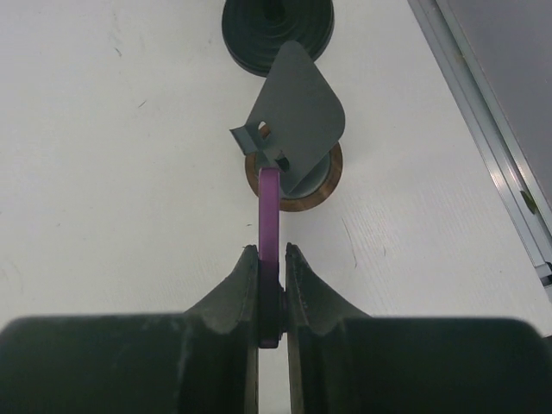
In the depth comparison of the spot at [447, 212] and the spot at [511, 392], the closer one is the spot at [511, 392].
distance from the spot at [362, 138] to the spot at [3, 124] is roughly 40.7 centimeters
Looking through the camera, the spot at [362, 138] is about 31.7 centimeters away.
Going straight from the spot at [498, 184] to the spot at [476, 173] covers 2.2 centimeters.
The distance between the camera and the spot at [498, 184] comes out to 29.8 centimeters.
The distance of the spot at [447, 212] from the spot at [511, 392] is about 30.0 centimeters.
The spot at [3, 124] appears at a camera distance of 38.8 centimeters.
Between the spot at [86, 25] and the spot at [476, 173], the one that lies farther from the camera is the spot at [86, 25].
